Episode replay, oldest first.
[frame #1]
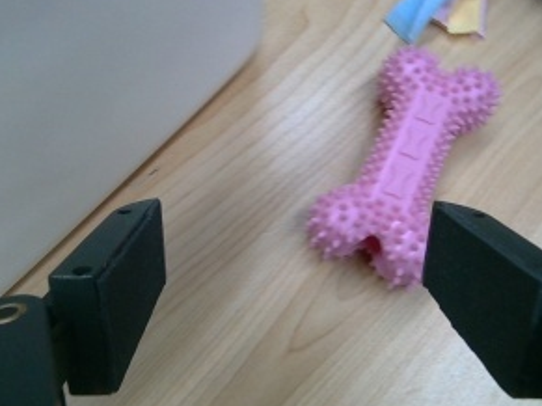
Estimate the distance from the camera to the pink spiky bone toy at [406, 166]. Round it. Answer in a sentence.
The estimated depth of the pink spiky bone toy at [406, 166] from the camera is 17 centimetres.
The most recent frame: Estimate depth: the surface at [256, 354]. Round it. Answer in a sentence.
The surface at [256, 354] is at a depth of 17 centimetres.
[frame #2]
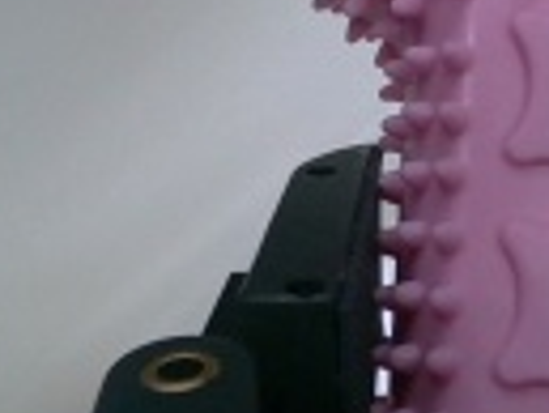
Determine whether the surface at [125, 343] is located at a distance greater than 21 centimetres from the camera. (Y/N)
Y
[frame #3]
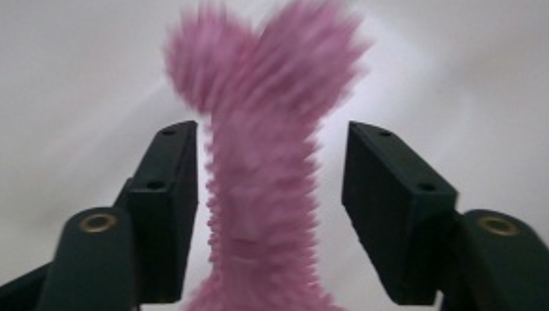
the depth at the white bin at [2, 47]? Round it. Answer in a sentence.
From the lens, the white bin at [2, 47] is about 15 centimetres away.
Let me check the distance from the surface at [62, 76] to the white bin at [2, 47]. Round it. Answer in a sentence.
The vector from the surface at [62, 76] to the white bin at [2, 47] has a length of 4 centimetres.
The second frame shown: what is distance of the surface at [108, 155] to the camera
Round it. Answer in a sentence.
The distance from the camera to the surface at [108, 155] is 25 centimetres.
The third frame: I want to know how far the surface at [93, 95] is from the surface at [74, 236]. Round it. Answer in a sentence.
As the crow flies, the surface at [93, 95] to the surface at [74, 236] is 18 centimetres.
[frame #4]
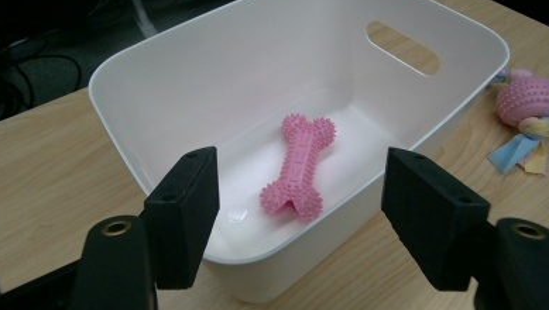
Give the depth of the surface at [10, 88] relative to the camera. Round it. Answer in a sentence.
Seen from the camera, the surface at [10, 88] lies at a depth of 132 centimetres.
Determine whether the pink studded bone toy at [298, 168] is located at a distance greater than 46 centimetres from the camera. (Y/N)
N
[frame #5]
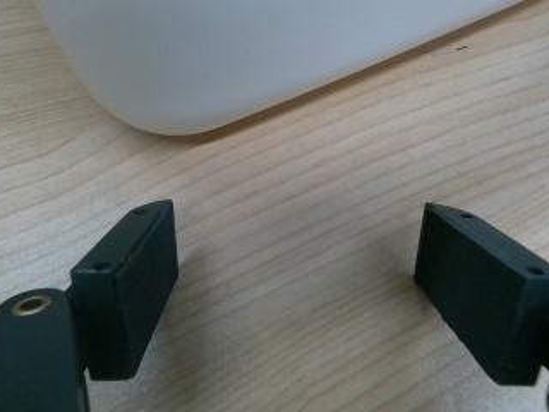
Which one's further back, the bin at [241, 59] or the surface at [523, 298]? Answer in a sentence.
Out of the bin at [241, 59] and the surface at [523, 298], the one further from the camera is the bin at [241, 59].
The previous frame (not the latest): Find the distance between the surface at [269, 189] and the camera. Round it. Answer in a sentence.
The scene depth at the surface at [269, 189] is 28 centimetres.
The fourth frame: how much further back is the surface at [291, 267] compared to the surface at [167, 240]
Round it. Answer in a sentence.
The distance from the camera to the surface at [291, 267] minus the distance to the surface at [167, 240] comes out to 11 centimetres.
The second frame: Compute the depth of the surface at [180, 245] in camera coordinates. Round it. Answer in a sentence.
The camera sees the surface at [180, 245] at a depth of 29 centimetres.
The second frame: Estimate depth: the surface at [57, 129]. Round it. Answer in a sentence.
From the lens, the surface at [57, 129] is about 23 centimetres away.
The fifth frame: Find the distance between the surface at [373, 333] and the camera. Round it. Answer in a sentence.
Looking through the camera, the surface at [373, 333] is about 10 centimetres away.
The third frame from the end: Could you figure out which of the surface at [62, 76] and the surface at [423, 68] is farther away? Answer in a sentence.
Comparing the surface at [423, 68] and the surface at [62, 76], the more distant object is the surface at [423, 68].
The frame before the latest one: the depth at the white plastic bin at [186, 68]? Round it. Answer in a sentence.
The distance from the camera to the white plastic bin at [186, 68] comes out to 26 centimetres.
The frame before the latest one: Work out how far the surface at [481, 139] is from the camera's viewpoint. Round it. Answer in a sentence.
The distance between the lens and the surface at [481, 139] is 35 centimetres.
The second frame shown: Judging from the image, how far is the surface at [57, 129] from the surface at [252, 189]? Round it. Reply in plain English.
Straight-line distance, the surface at [57, 129] to the surface at [252, 189]: 8 centimetres.
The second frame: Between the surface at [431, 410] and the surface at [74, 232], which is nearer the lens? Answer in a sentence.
Comparing the surface at [74, 232] with the surface at [431, 410], the nearer to the camera is the surface at [431, 410].
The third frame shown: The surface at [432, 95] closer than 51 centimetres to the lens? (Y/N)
Y
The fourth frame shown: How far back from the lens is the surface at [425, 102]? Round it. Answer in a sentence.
The distance between the lens and the surface at [425, 102] is 30 centimetres.
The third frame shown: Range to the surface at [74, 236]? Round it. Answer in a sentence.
From the look of it, the surface at [74, 236] is 6 centimetres from the camera.
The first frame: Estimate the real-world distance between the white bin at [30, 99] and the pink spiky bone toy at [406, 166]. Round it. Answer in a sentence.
Going straight from the white bin at [30, 99] to the pink spiky bone toy at [406, 166] covers 14 centimetres.
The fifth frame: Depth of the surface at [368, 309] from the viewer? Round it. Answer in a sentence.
The distance between the lens and the surface at [368, 309] is 10 centimetres.
